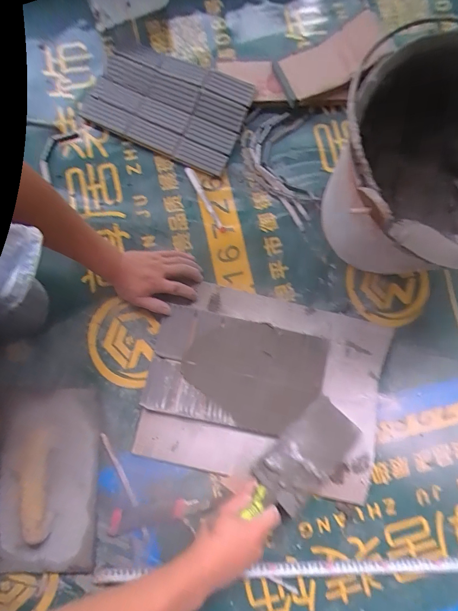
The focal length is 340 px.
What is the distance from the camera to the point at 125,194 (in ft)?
2.050

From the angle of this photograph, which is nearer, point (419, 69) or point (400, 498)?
point (419, 69)

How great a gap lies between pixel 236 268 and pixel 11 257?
39.4 cm

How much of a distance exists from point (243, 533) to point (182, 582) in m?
0.097

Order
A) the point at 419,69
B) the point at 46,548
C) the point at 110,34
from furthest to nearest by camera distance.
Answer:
the point at 110,34 → the point at 46,548 → the point at 419,69

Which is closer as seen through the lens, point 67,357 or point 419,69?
point 419,69

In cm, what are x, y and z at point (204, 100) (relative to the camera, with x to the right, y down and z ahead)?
(-4.6, -38.0, 62.5)

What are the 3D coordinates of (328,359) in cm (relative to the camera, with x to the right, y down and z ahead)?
(17.8, 9.7, 60.6)

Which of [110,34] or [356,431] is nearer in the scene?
[356,431]

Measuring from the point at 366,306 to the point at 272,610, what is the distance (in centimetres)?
55.4

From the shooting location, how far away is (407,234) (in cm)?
40.2

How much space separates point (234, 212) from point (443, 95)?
1.183 feet

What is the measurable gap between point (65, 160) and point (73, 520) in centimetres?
63.6

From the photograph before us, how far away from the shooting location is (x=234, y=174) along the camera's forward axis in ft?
2.112

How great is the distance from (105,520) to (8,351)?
32.9 centimetres

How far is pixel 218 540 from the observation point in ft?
1.427

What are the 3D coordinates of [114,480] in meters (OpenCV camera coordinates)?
(-0.194, 0.297, 0.572)

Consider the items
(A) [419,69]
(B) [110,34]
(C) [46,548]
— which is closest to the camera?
(A) [419,69]

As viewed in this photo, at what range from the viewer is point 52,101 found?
62.9cm

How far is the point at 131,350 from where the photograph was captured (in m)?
0.604

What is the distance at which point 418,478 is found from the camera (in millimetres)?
613

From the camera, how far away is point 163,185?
63.6 centimetres

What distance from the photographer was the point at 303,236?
650 millimetres
